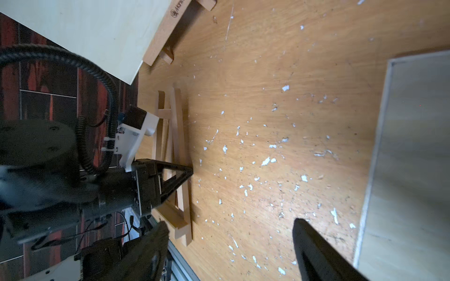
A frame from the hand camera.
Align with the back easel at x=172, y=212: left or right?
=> left
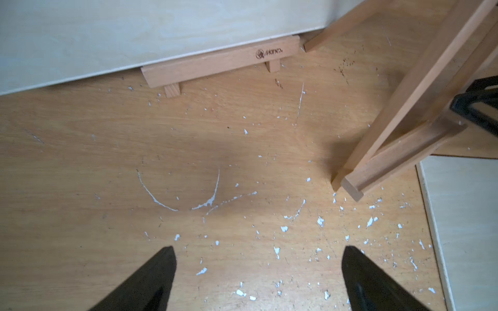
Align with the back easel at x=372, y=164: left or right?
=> right
